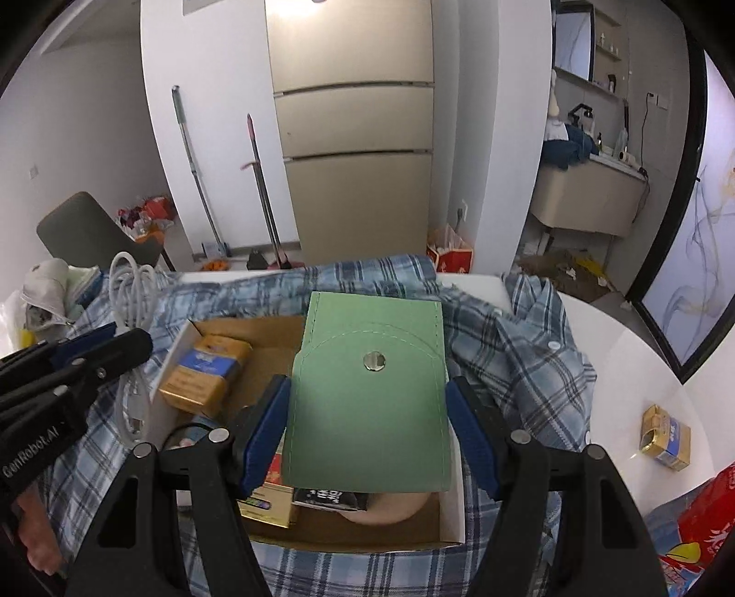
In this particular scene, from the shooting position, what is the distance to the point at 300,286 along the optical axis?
0.328m

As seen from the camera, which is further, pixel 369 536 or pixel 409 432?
pixel 369 536

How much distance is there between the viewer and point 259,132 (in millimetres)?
1179

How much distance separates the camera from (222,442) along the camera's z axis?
7.0 cm

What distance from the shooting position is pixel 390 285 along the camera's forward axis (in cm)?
32.4

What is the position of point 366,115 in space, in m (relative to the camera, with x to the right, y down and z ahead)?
(0.001, -0.618, 0.765)

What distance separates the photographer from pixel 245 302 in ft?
0.997

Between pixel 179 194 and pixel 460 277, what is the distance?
1760 millimetres

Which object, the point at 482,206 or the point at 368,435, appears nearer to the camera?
the point at 368,435

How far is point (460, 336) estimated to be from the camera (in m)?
0.256

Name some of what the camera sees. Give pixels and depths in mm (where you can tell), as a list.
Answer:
- yellow-and-blue packet [206,371]: 212 mm
- red bag [703,527]
- small yellow packet [665,443]
- white table [643,366]
- flat green pouch [372,390]: 118 mm
- cable [131,284]

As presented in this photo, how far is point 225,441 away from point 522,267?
1784 mm

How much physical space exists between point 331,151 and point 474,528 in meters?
1.006

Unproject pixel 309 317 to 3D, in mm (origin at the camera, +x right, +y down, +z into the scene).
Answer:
(-28, 5, 139)

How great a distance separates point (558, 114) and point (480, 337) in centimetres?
117.5

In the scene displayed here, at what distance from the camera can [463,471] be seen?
0.180 m

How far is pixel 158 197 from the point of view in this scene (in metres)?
2.212

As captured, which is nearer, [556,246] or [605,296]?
[605,296]
